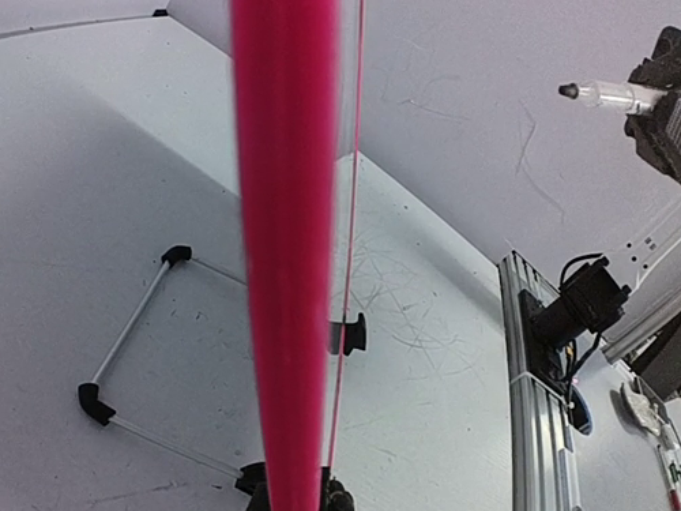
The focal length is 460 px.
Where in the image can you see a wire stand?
(132, 318)

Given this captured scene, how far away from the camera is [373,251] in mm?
535

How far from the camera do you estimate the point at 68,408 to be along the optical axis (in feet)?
0.701

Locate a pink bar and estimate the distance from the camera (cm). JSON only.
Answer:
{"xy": [285, 215], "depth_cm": 3.4}

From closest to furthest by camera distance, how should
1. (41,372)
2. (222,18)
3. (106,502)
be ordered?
(106,502)
(41,372)
(222,18)

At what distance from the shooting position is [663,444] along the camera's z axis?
702 mm

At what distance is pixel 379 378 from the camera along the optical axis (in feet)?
1.272

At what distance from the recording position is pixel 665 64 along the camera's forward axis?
137 millimetres

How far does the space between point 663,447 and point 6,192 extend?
1.053 metres

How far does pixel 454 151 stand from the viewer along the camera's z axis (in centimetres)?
72.0

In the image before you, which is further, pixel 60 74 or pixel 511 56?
pixel 511 56

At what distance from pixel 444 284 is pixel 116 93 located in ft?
1.507

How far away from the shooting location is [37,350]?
0.222m

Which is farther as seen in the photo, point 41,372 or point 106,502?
point 41,372

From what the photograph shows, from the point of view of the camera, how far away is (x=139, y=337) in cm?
27.5

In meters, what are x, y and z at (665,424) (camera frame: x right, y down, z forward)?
(0.659, 0.331, 0.735)

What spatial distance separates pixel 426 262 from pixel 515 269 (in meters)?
0.228

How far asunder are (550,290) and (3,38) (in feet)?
2.967

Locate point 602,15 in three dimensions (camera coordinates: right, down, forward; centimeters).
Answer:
(40.4, -36.1, 56.6)
